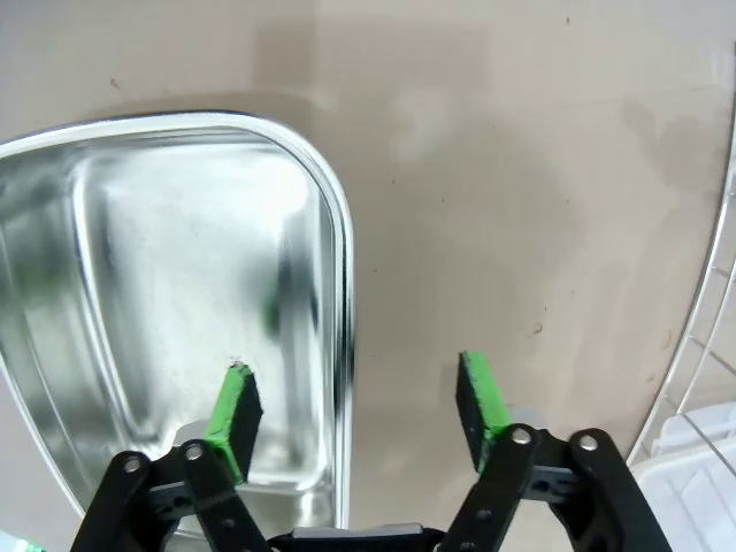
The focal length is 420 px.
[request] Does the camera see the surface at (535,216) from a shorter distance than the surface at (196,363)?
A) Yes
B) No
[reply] A)
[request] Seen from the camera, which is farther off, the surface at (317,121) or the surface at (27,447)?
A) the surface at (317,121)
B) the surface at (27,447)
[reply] B)
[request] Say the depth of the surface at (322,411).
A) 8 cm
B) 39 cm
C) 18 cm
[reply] C)
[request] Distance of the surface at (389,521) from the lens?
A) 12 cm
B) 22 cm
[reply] B)
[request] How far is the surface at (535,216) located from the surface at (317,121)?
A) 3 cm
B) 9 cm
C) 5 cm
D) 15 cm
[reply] B)
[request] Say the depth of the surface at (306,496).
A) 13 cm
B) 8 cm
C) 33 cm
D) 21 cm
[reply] D)
